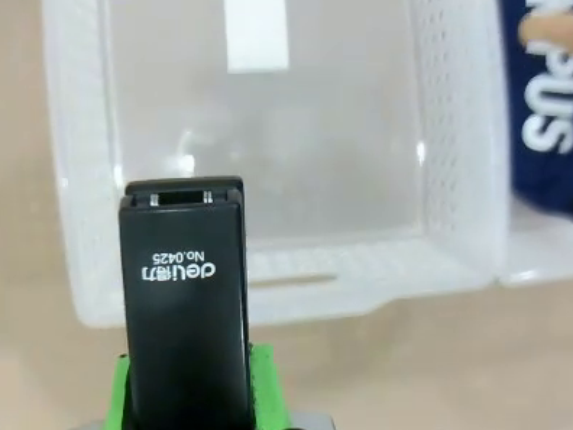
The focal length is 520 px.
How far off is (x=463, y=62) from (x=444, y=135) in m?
0.047

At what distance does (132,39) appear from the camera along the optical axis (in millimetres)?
286

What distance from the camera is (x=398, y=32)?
0.303m

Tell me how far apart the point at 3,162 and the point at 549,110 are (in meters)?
0.336

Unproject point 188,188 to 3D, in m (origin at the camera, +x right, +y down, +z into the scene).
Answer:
(-0.022, -0.006, 0.117)

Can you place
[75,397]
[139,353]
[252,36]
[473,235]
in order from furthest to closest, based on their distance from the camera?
[75,397] > [252,36] > [473,235] > [139,353]

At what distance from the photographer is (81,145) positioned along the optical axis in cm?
24.2

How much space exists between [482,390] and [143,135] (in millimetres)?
291

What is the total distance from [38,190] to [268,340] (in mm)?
173

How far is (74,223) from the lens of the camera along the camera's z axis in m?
0.228

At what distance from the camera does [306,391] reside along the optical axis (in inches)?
13.15

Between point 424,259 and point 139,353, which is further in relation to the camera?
point 424,259

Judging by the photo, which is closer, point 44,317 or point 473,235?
point 473,235

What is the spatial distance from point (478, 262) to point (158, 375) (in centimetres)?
20.0

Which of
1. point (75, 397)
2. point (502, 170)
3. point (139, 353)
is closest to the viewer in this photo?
point (139, 353)

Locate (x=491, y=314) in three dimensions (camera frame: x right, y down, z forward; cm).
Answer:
(14.4, 6.7, 34.2)

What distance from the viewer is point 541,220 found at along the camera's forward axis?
33.0 cm

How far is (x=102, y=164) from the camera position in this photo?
275 mm

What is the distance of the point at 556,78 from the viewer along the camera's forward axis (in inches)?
11.19

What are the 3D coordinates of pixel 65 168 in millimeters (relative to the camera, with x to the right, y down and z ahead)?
(-100, -22, 224)

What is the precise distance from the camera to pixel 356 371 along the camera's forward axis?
0.336 meters

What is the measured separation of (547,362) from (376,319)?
150 millimetres
